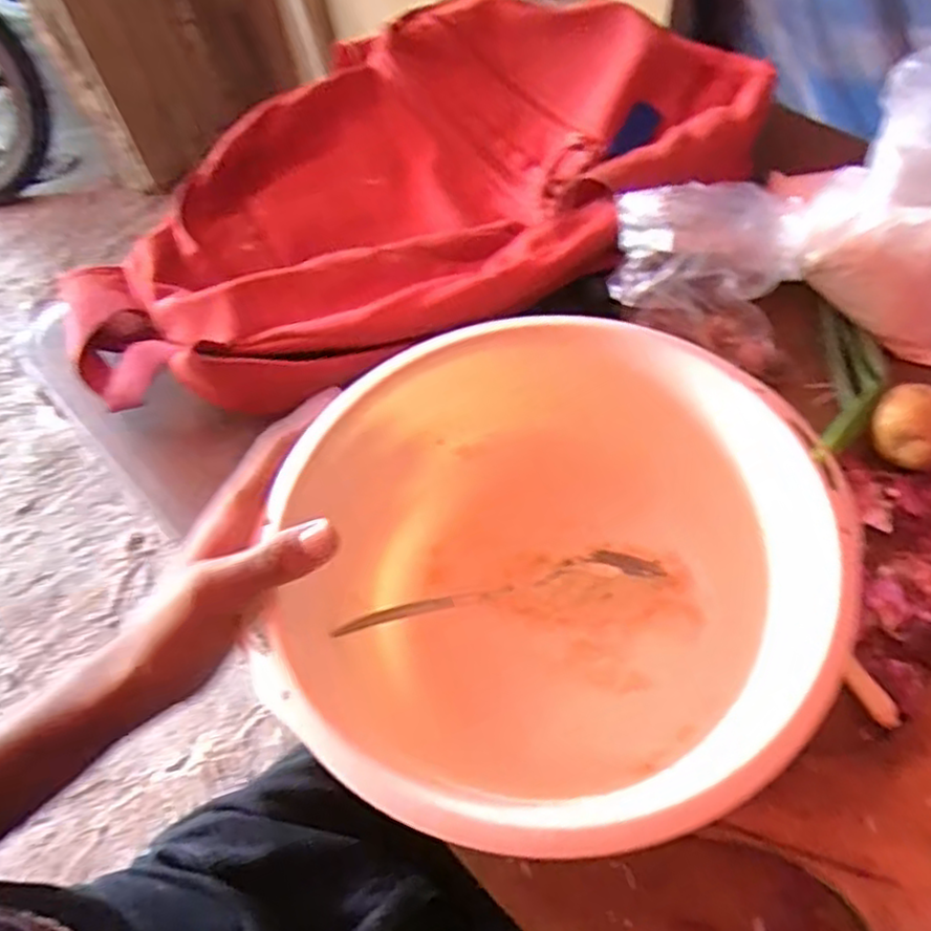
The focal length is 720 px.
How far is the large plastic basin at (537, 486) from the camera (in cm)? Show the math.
Endpoints: (249, 640), (854, 640)
True span: about 29.5 cm
Span in pixels = 854 - 249 = 605 px
Distance from the camera = focal length * true span / span in pixels = 720 * 29.5 / 605 = 35.1 cm
